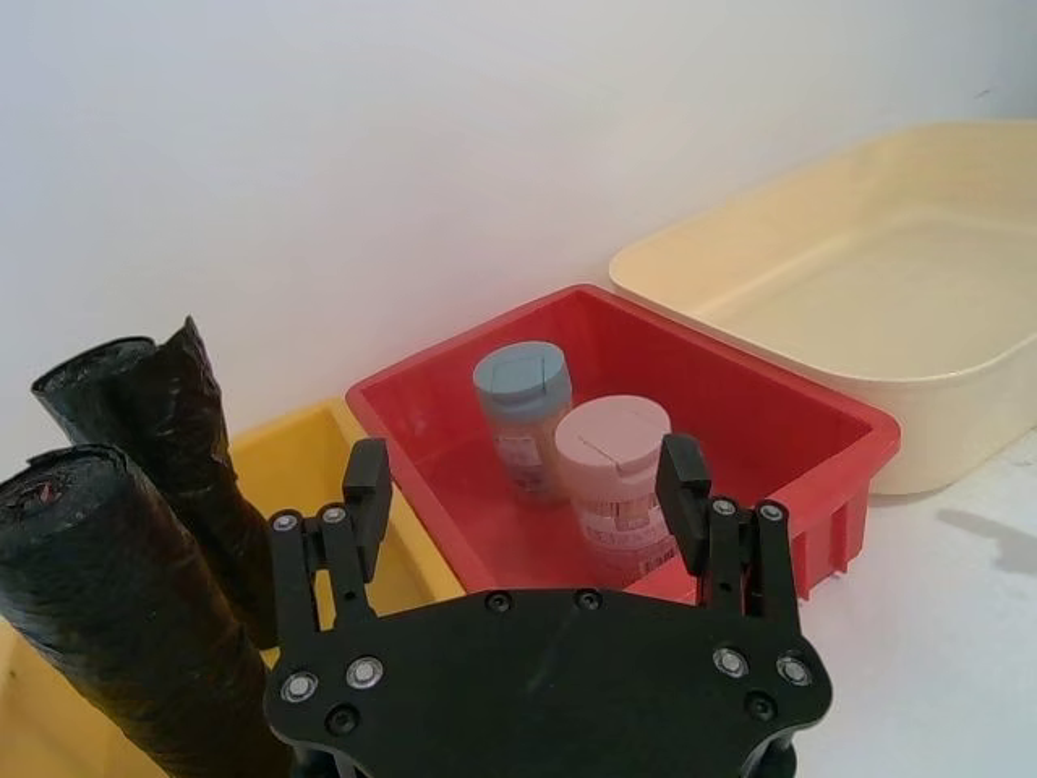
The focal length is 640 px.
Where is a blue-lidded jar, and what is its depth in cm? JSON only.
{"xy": [524, 384], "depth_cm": 33.9}
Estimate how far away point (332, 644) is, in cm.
11.2
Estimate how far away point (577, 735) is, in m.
0.096
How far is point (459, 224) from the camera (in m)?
0.455
